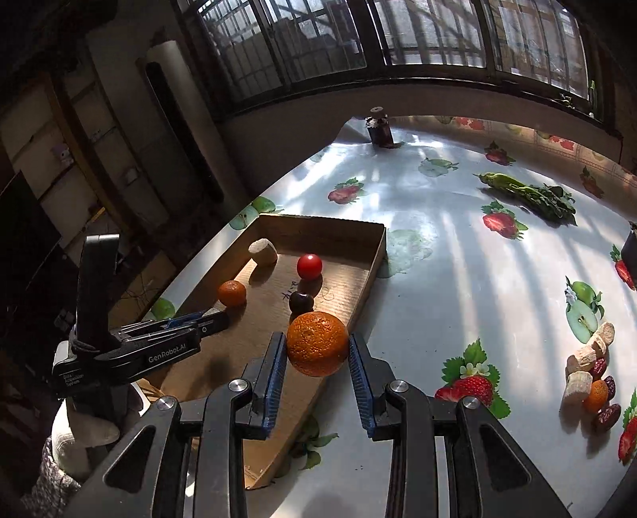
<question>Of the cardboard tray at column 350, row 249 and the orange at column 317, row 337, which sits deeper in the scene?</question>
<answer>cardboard tray</answer>
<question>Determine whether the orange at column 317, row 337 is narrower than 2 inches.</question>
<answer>Yes</answer>
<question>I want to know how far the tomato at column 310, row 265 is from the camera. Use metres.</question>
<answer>0.275</answer>
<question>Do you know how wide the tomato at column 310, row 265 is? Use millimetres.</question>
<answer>29</answer>
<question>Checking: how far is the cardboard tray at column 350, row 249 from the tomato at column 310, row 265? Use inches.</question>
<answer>2.5</answer>
